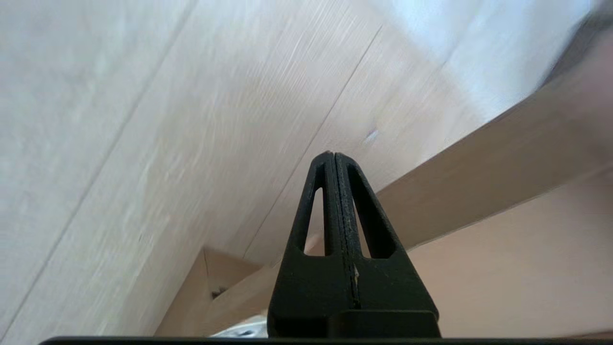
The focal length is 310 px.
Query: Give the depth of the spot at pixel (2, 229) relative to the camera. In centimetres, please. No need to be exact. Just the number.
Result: 34
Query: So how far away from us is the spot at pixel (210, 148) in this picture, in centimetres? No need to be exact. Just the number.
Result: 39
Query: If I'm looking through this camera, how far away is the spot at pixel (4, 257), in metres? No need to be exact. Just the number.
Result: 0.35
